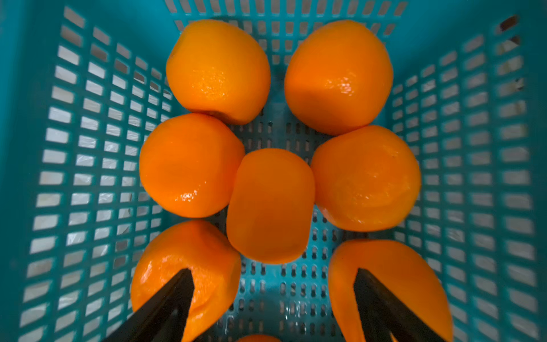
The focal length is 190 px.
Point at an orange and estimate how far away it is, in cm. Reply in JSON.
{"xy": [339, 79], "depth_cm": 11.6}
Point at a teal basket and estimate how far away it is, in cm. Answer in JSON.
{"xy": [86, 97], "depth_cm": 11.1}
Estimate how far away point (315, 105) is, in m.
0.130
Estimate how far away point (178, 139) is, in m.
0.126
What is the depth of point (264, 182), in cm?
12.1
